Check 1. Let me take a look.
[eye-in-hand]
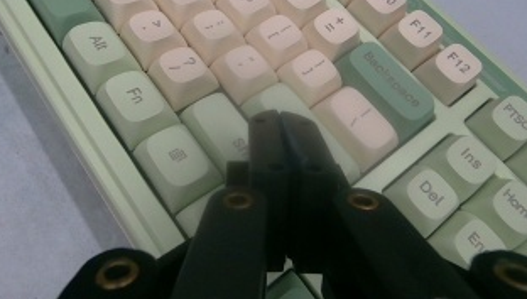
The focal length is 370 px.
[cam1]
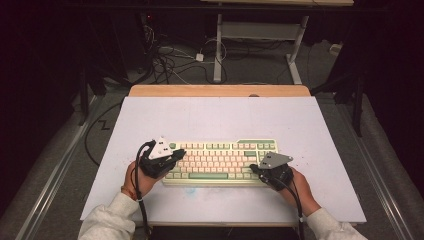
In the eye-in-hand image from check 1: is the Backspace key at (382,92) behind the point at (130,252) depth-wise yes
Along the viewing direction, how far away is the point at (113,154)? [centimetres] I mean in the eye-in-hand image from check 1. 10.6
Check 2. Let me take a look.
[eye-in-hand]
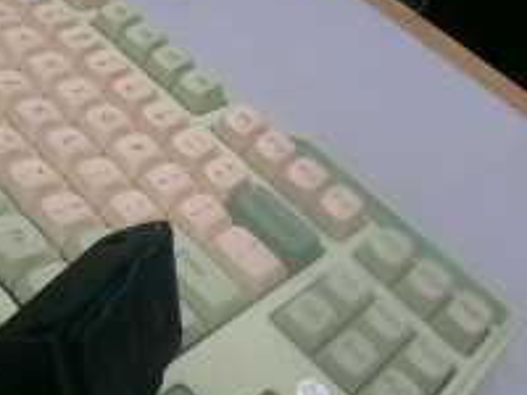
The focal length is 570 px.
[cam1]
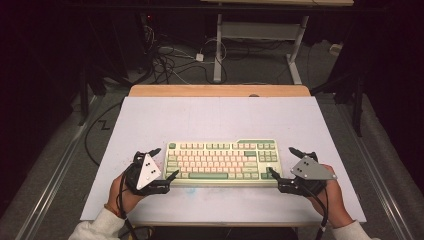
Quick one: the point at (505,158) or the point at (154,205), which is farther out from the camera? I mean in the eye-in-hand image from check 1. point at (505,158)
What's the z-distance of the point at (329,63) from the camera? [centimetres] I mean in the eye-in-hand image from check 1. 12.9
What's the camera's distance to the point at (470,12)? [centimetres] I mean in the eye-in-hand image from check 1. 21.9
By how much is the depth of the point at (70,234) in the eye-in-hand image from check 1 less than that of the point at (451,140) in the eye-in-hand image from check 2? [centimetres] 25.0
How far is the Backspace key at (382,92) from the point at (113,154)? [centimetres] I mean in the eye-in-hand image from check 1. 8.9
